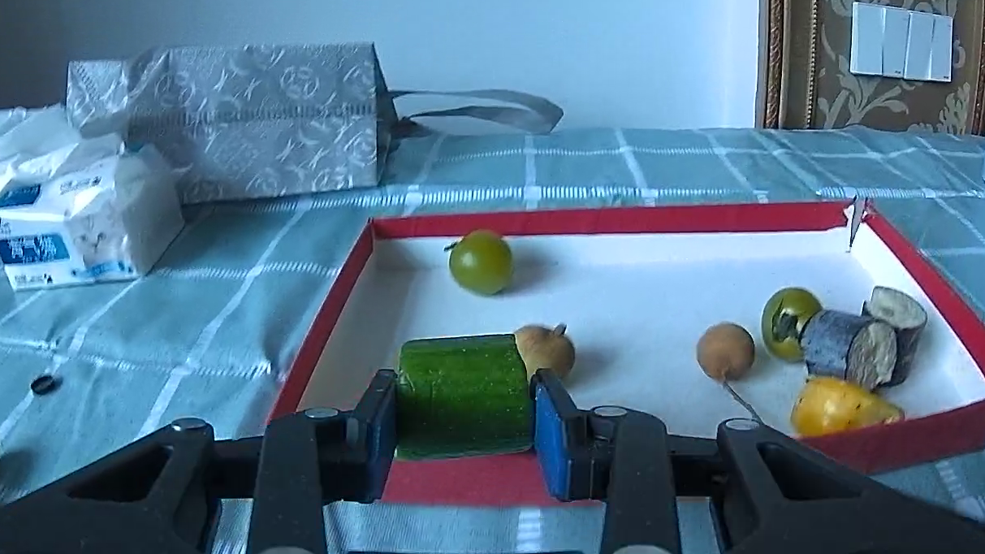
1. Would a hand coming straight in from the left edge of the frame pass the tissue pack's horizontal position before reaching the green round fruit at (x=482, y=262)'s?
Yes.
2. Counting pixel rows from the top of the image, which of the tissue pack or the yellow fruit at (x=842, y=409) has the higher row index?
The yellow fruit.
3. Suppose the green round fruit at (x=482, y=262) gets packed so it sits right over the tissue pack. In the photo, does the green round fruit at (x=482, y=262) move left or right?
Left.
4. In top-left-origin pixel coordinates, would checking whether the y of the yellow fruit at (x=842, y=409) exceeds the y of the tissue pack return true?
Yes.
